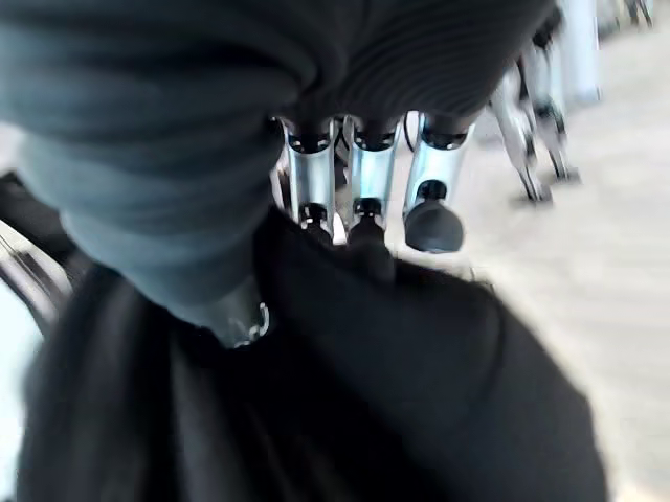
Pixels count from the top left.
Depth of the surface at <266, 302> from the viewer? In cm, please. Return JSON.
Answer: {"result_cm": 9.0}
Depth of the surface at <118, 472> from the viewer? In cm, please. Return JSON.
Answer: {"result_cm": 7.6}
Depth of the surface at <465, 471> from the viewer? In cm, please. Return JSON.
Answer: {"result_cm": 8.5}
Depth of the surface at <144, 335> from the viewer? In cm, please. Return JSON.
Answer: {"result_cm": 8.4}
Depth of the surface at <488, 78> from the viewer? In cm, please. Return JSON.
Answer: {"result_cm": 7.5}
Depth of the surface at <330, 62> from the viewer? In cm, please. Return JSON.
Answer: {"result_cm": 6.1}
